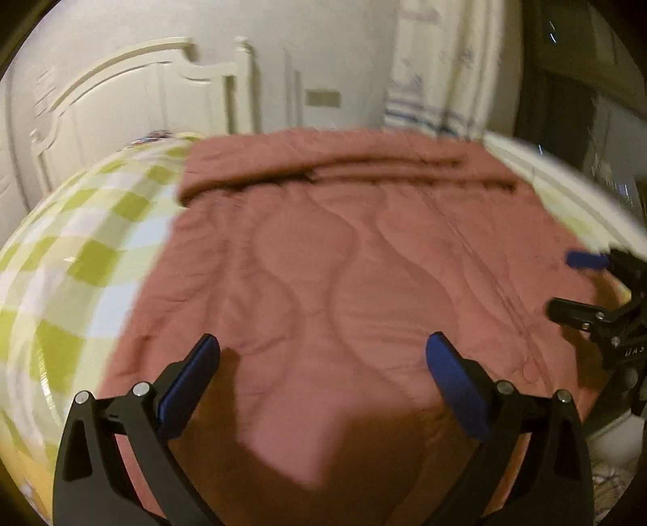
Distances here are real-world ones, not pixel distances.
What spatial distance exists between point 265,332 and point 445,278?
0.12 metres

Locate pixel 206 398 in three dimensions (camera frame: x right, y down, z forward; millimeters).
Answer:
(-53, 60, 93)

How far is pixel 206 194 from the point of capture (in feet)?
0.73

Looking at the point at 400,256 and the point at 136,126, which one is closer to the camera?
the point at 400,256

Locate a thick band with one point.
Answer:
(324,162)

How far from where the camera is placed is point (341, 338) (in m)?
0.12

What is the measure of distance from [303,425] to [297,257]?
0.10 metres

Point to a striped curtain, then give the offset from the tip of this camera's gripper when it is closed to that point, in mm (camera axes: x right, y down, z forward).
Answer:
[425,113], offset (415, -655, 689)

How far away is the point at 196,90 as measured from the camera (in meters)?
0.83

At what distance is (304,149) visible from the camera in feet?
0.83

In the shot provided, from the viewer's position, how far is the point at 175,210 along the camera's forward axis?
0.878 feet

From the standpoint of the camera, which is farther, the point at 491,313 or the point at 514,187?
the point at 514,187

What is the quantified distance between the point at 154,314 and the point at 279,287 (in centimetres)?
8.1

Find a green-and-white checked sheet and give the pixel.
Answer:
[81,251]

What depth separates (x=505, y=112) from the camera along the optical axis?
0.70 metres

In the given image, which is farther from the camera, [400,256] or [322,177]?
[322,177]

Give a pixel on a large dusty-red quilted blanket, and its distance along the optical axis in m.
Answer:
(344, 263), 0.160 m

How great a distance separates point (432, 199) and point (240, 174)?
0.20m

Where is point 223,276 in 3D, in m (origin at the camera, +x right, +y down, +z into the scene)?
(-0.063, 0.007, 0.149)

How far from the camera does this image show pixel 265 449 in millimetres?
82

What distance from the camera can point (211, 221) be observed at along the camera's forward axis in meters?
0.20
